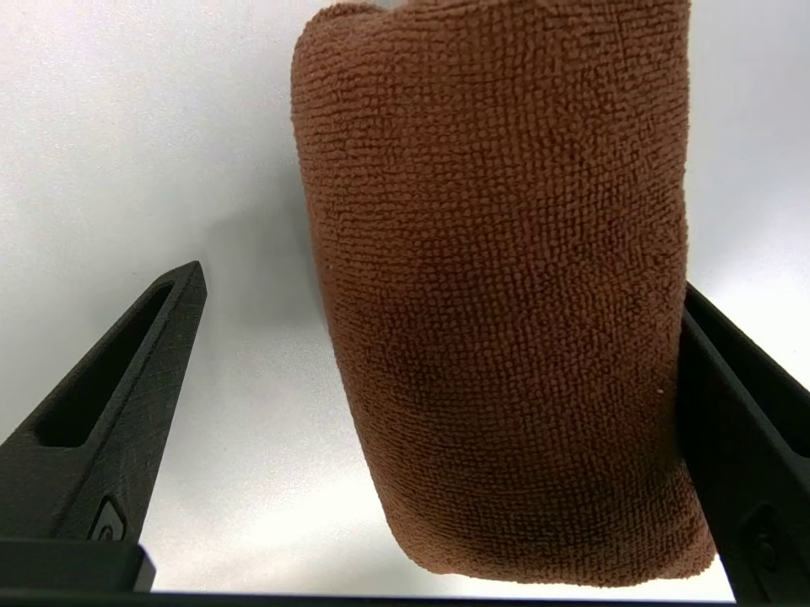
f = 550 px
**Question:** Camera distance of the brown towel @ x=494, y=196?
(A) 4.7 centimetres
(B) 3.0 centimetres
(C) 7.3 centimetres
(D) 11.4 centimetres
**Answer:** (C) 7.3 centimetres

